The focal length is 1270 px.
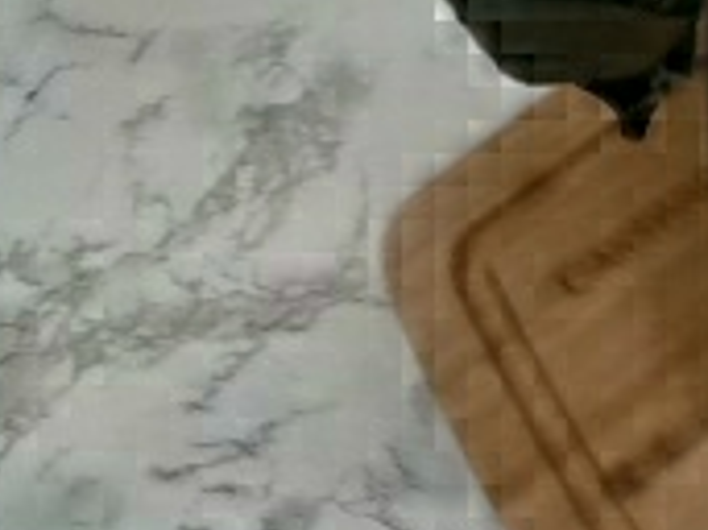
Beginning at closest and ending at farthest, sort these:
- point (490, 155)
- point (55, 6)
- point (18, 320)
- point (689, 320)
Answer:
point (689, 320) < point (490, 155) < point (18, 320) < point (55, 6)

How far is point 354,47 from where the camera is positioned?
338 mm

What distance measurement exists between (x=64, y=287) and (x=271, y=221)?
5.4 cm

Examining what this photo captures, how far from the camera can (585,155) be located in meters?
0.290

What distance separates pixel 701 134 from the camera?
0.935 feet

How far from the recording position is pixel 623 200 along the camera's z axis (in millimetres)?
285

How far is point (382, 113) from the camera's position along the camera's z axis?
1.080 feet

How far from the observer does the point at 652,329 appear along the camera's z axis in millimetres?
275

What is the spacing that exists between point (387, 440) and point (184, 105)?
10.6 cm

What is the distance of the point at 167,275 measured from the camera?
1.084 ft

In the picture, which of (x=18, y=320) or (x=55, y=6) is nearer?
(x=18, y=320)

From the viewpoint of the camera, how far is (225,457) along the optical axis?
0.311 metres

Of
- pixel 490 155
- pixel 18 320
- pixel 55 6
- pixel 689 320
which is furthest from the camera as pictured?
pixel 55 6

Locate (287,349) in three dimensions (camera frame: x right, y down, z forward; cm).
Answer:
(-1.6, 2.1, 31.5)

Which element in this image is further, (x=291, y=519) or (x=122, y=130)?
(x=122, y=130)

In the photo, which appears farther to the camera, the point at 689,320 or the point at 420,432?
the point at 420,432

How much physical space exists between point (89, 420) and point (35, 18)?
113 millimetres

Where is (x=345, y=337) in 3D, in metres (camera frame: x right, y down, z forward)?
(-0.002, 0.018, 0.312)

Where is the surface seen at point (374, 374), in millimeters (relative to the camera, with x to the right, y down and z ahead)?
(5, 26, 307)

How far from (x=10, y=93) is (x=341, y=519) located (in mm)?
147

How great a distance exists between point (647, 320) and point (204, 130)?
13.0cm

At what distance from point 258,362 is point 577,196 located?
8.8 centimetres

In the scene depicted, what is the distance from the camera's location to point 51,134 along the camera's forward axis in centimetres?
35.2
